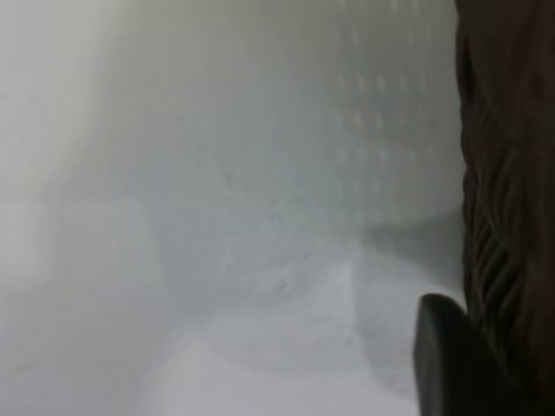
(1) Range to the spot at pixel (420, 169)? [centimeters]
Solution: Close to 17.3cm.
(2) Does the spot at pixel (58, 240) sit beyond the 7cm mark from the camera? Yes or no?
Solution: Yes.
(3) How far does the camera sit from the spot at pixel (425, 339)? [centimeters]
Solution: Around 11.6cm.
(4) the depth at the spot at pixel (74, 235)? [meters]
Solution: Looks like 0.172m.
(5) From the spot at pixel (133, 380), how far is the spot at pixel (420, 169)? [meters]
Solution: I get 0.129m.
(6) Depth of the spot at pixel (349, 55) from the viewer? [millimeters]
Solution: It's about 154mm away.
